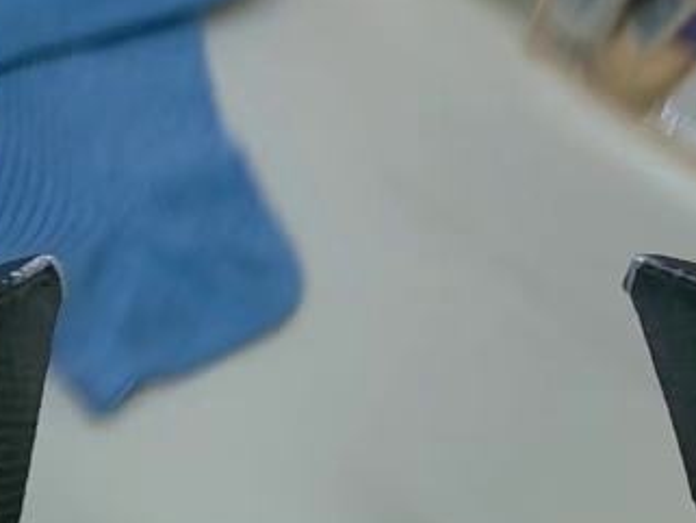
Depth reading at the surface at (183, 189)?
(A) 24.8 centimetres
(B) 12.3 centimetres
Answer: (A) 24.8 centimetres
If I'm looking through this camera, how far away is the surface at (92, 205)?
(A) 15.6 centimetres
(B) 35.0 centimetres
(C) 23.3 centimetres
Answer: (C) 23.3 centimetres
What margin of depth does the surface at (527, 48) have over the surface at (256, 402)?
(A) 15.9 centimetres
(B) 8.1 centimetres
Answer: (A) 15.9 centimetres
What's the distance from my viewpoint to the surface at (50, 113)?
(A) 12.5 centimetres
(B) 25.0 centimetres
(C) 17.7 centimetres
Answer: (B) 25.0 centimetres
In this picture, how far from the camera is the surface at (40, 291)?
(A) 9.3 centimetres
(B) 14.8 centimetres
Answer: (A) 9.3 centimetres
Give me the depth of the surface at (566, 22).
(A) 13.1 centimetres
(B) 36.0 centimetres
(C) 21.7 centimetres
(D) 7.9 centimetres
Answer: (B) 36.0 centimetres
